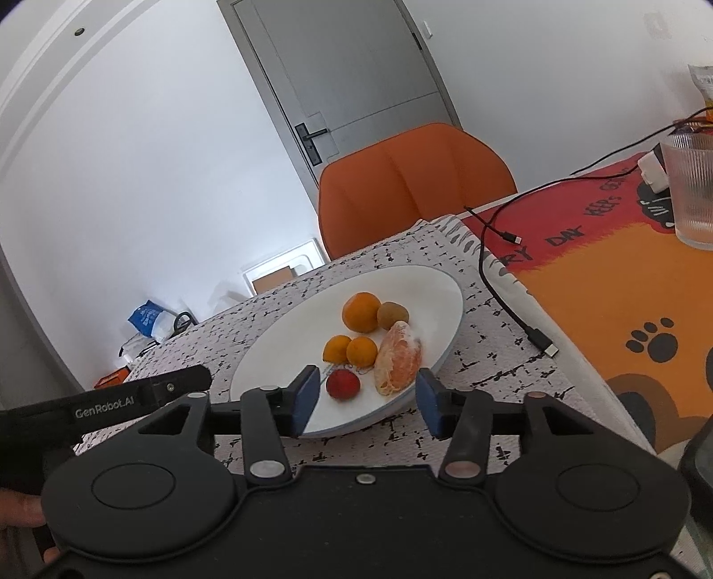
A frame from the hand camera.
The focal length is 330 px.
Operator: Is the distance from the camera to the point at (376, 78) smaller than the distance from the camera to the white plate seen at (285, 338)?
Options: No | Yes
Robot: No
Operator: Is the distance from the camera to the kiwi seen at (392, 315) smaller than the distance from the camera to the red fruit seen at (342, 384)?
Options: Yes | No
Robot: No
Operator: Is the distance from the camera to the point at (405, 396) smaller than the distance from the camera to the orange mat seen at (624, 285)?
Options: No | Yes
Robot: Yes
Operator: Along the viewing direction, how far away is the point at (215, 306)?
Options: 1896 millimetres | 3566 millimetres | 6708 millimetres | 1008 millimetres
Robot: 1896 millimetres
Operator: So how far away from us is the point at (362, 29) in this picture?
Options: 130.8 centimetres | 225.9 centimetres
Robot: 130.8 centimetres
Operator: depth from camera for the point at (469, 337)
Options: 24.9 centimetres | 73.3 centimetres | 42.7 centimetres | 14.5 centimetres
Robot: 24.9 centimetres
